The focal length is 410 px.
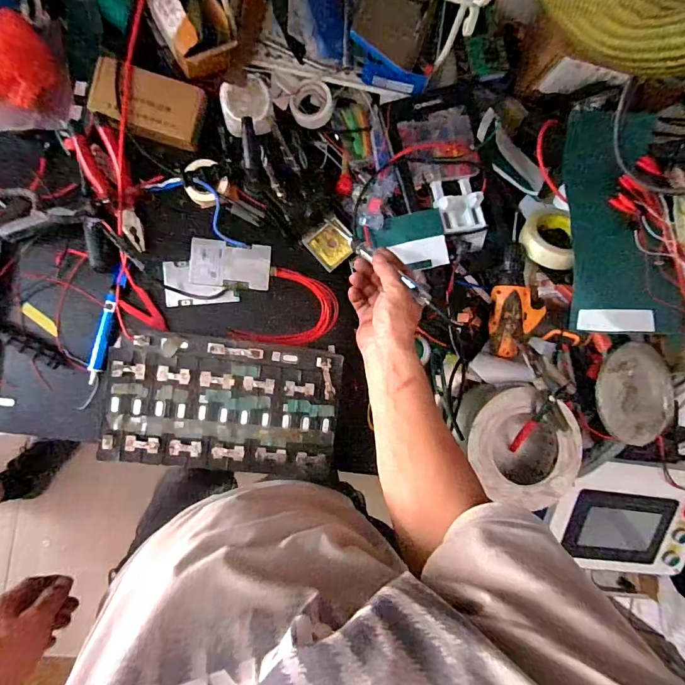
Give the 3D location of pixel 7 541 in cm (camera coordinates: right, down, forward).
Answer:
(-102.5, 60.9, 126.8)

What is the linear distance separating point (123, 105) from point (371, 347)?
1.653 feet

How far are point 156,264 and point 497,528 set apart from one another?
590 millimetres

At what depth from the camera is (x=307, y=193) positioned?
63.3cm

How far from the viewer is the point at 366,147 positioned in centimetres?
66.7

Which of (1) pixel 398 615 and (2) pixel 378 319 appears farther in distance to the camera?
(2) pixel 378 319

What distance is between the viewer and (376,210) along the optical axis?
2.154 ft

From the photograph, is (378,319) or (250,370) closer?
(378,319)

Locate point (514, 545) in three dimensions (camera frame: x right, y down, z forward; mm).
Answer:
(142, 168, 343)

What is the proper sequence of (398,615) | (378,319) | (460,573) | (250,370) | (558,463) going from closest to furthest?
1. (398,615)
2. (460,573)
3. (378,319)
4. (250,370)
5. (558,463)

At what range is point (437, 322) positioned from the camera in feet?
2.234

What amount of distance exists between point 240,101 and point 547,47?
0.477 meters

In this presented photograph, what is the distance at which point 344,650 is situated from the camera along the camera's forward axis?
9.42 inches

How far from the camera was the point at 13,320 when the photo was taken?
23.95 inches

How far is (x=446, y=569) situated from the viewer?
0.344 meters

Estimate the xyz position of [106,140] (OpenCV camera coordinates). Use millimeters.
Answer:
(-338, -289, 595)

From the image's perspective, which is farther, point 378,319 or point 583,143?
point 583,143

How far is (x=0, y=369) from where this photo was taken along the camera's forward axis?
0.609 metres

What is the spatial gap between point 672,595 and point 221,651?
1.174 m

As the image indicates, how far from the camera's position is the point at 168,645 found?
0.896ft

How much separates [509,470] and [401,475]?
0.333 metres

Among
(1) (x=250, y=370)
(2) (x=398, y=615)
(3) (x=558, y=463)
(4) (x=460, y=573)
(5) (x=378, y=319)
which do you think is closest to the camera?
(2) (x=398, y=615)

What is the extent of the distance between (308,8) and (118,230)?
1.401 ft
